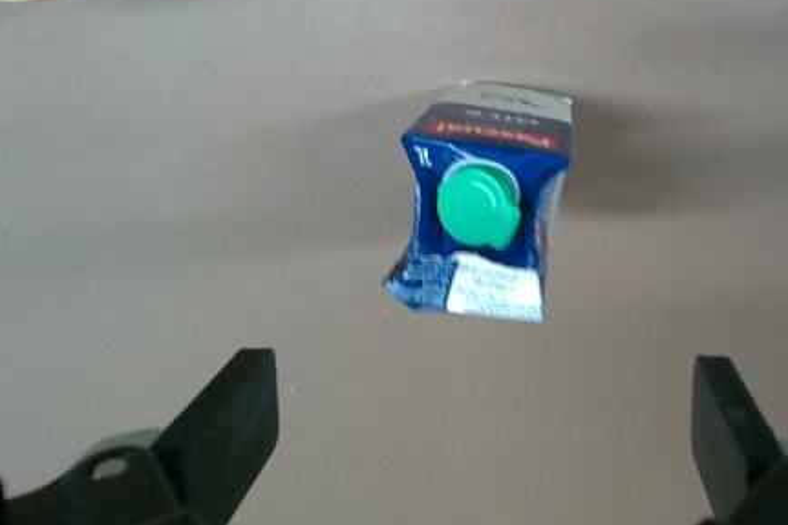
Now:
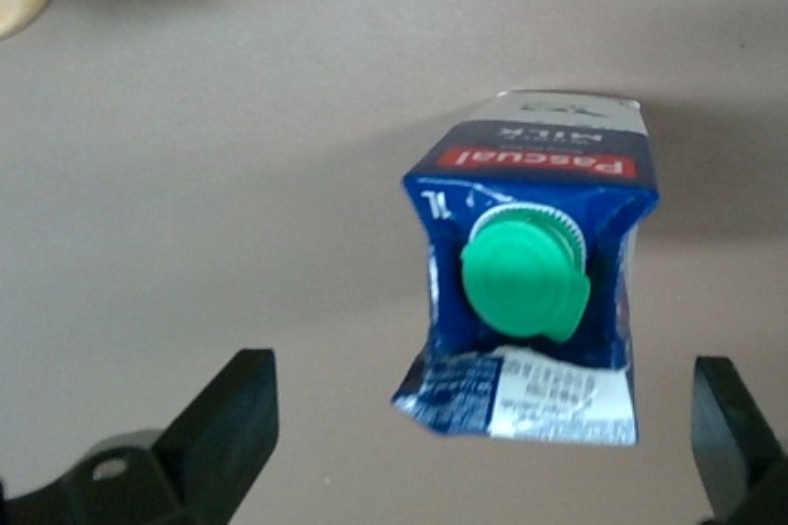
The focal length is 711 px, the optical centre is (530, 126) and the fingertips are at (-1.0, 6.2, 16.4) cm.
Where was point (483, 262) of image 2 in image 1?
[451, 196]
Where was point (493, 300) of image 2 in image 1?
[455, 221]
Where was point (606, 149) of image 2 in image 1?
[539, 130]
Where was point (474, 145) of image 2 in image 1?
[448, 119]
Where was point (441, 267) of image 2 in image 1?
[423, 197]
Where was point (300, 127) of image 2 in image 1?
[297, 94]
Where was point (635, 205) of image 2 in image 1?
[554, 167]
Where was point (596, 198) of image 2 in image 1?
[529, 161]
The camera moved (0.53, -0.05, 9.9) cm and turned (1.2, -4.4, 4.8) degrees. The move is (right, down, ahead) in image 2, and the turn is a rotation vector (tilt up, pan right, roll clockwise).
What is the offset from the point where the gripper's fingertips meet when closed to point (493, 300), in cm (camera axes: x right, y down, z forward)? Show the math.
Same point in image 1: (455, 221)
Lens distortion: small
With the camera's turn undone = (455, 221) rotated by (-1.2, 4.4, -4.8) degrees = (518, 239)
Parallax in y = 239 - 300 = -61 px
Pixels from centre = 239 - 126 = 113 px
Depth = (focal length * move down - pixels from centre * move ahead) / parallax = (711 * (-0.05) - 113 * 9.9) / (-61) = (-35.55 - 1118.7) / (-61) = -1154.25 / (-61) = 18.9 cm
Right of the camera = (x - centre x) * depth / focal length = (493 - 530) * 18.9 / 711 = -1.0 cm
Down from the camera = (y - centre y) * depth / focal length = (300 - 126) * 18.9 / 711 = 4.6 cm
Offset = (right, down, depth) - fingertips = (-1.0, 4.6, 18.9) - (-1.0, 6.2, 16.4) = (0.0, -1.6, 2.5) cm
Between the fingers? no
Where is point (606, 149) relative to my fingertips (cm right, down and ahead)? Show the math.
Same point in image 1: (539, 130)
Lens distortion: small
With the camera's turn undone = (539, 130) rotated by (-1.2, 4.4, -4.8) degrees = (595, 142)
Parallax in x = 595 - 606 = -11 px
Pixels from centre = 595 - 530 = 65 px
Depth = (focal length * move right - pixels from centre * move ahead) / parallax = (711 * 0.53 - 65 * 9.9) / (-11) = (376.83 - 643.5) / (-11) = -266.67 / (-11) = 24.2 cm
Right of the camera = (x - centre x) * depth / focal length = (606 - 530) * 24.2 / 711 = 2.6 cm
Down from the camera = (y - centre y) * depth / focal length = (149 - 126) * 24.2 / 711 = 0.8 cm
Offset = (right, down, depth) - fingertips = (2.6, 0.8, 24.2) - (-1.0, 6.2, 16.4) = (3.6, -5.4, 7.8) cm
Between the fingers? no
